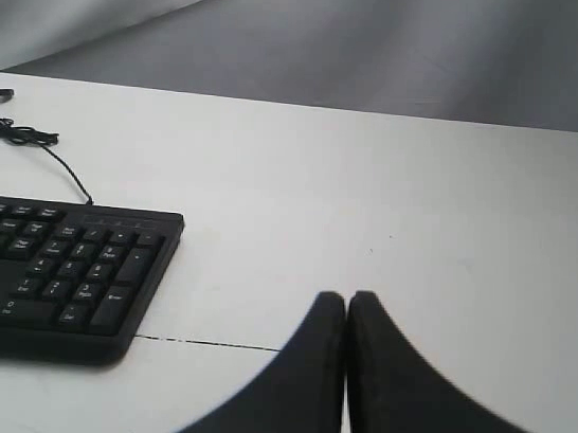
Laterally, the keyboard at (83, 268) lies away from the gripper tips by 17.2 centimeters left.
The forward distance from the fingertips along the approach axis to the keyboard is 22.2 centimeters.
